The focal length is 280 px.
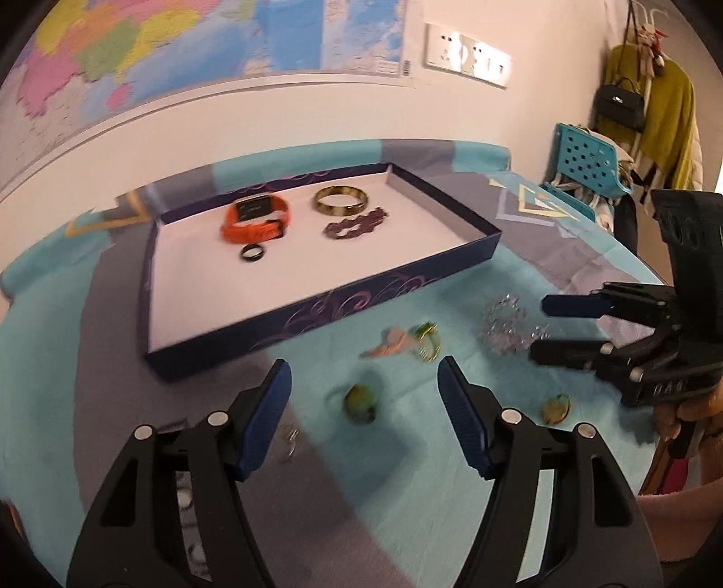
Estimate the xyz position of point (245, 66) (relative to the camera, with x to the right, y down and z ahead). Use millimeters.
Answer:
(-148, -281, 238)

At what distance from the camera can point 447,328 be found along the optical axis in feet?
0.61

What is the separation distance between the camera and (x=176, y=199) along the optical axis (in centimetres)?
28.1

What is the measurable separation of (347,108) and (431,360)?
0.37 m

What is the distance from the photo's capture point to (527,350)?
0.17 m

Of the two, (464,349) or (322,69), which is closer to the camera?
(464,349)

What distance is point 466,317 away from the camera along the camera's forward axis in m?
0.20

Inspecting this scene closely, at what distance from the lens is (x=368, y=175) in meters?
0.33

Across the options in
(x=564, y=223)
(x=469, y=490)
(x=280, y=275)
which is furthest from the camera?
(x=564, y=223)

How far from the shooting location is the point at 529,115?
0.52 m

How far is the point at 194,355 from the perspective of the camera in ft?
0.44

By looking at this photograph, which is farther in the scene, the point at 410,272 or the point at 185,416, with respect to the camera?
the point at 410,272

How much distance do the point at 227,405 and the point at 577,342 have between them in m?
0.20

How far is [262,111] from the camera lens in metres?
0.29

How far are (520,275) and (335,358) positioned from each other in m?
0.19

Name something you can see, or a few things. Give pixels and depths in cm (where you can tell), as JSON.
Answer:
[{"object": "pink clip", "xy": [389, 346], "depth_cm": 17.3}, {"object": "silver ring", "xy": [289, 441]}, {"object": "amber ring", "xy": [557, 408]}, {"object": "black ring", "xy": [252, 252]}, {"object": "gold bangle", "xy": [341, 202]}, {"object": "clear bead bracelet", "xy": [509, 326]}]

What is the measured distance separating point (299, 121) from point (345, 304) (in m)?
0.30

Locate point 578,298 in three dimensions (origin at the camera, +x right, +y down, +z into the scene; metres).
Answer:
(0.164, 0.005, 0.166)
